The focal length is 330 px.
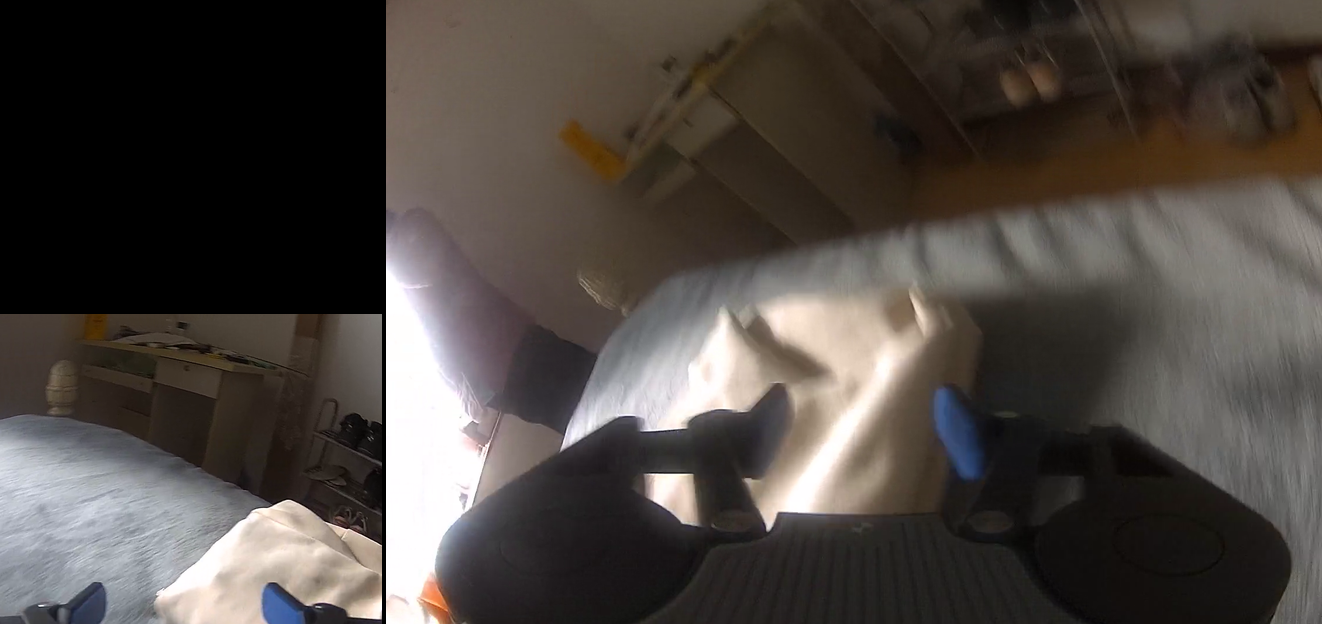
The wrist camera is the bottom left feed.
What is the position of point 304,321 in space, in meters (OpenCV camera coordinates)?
(0.471, -0.632, 1.237)

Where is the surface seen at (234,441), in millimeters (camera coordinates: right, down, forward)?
(173, -114, 1321)

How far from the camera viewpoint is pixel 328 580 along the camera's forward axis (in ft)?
0.936

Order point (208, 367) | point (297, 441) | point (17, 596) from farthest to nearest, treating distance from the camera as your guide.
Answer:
point (297, 441)
point (208, 367)
point (17, 596)

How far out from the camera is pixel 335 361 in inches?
49.06

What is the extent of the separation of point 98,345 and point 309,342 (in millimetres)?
907

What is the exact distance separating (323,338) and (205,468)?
762 mm

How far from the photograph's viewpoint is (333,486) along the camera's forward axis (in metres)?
1.170

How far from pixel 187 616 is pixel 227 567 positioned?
0.053 metres

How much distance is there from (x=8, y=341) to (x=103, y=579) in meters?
1.292

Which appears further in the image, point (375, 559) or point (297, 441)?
point (297, 441)

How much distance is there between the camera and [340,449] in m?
1.337

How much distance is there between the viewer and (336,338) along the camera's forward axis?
1.225 metres

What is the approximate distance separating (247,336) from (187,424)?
55.7cm

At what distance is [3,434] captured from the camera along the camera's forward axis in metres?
0.624

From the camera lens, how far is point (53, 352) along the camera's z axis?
1.369m

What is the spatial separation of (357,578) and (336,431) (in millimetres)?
1095

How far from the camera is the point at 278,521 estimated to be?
365mm

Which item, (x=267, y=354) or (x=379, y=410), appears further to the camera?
(x=267, y=354)

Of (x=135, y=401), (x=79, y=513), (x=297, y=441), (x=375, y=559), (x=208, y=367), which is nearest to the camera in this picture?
(x=375, y=559)

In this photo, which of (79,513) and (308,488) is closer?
(79,513)

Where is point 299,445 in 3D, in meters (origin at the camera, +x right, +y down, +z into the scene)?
(0.453, -0.106, 1.337)

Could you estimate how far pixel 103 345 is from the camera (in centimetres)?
136.2
